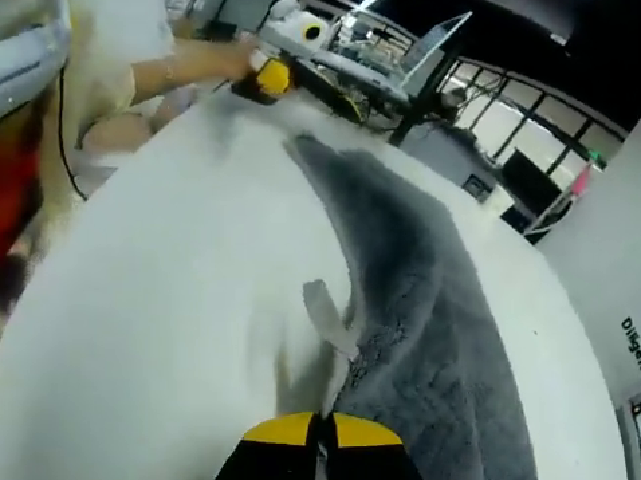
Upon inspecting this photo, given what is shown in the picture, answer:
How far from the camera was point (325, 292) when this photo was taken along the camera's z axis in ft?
0.685

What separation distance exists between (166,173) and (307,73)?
24.7cm

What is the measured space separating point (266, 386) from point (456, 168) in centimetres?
237.4

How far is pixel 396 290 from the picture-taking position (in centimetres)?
24.5

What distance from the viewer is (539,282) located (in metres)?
0.578

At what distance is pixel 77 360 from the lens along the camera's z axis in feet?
0.313

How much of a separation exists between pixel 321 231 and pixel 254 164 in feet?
0.370

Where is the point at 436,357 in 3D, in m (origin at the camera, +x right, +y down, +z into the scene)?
(0.094, 0.091, 0.199)

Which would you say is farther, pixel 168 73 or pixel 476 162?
pixel 476 162

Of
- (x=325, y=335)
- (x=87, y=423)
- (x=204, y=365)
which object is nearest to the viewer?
(x=87, y=423)

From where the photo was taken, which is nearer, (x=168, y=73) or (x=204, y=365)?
(x=204, y=365)

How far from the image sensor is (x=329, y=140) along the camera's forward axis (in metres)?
0.476

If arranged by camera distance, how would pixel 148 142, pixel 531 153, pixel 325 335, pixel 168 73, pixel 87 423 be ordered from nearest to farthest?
pixel 87 423 < pixel 325 335 < pixel 148 142 < pixel 168 73 < pixel 531 153

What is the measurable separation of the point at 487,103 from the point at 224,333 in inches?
217.85

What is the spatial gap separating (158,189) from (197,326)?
13.2cm

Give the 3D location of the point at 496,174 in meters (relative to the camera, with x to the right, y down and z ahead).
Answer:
(1.642, -0.673, 2.261)

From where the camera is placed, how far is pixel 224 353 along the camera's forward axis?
0.463 feet

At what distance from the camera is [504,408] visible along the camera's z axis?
196 mm

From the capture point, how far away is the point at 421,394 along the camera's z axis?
16.6 centimetres

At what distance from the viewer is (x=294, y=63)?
34.5cm

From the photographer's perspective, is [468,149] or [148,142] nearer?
[148,142]

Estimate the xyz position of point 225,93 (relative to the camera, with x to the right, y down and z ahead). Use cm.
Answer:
(-17.3, -28.6, 46.8)

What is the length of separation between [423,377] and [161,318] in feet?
0.589
